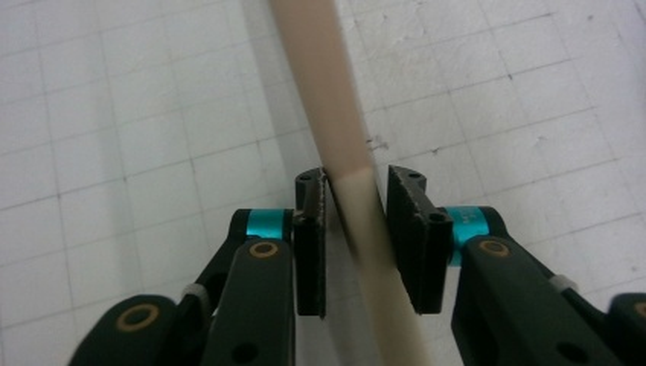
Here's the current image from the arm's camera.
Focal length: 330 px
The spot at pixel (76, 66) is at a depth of 4.9 in.
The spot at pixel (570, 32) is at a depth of 4.9 in.
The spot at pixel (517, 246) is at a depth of 2.7 in.
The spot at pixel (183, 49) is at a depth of 4.9 in.
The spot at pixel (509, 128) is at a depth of 4.6 in.
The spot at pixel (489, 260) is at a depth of 2.5 in.
